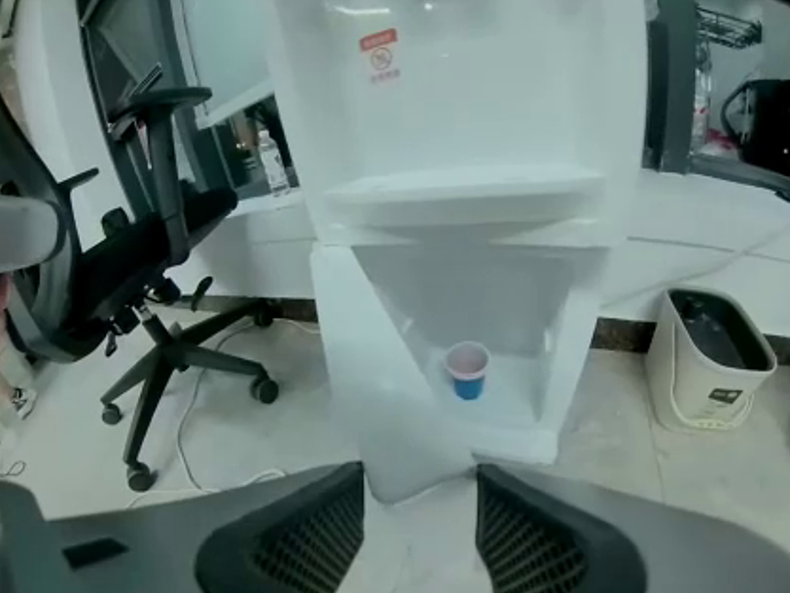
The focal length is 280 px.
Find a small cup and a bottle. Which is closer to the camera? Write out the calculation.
Small cup: at (468, 359), depth ~ 45.6 cm
Bottle: at (269, 158), depth ~ 78.1 cm
Compare the depths: 45.6 < 78.1
Closer: small cup
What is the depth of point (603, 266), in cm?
24.1
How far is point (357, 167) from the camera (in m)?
0.247
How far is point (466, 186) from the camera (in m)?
0.183
